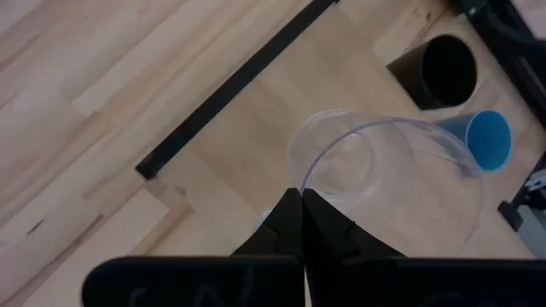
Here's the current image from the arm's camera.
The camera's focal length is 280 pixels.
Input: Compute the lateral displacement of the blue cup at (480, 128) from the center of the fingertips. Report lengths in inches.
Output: 11in to the right.
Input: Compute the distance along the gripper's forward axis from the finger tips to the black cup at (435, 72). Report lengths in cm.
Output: 25cm.
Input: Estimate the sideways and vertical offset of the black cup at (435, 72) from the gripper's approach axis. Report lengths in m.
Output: 0.19m to the right and 0.04m up.
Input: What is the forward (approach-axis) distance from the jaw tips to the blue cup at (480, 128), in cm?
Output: 27cm.
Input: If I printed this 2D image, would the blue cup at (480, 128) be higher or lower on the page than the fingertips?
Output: Higher.
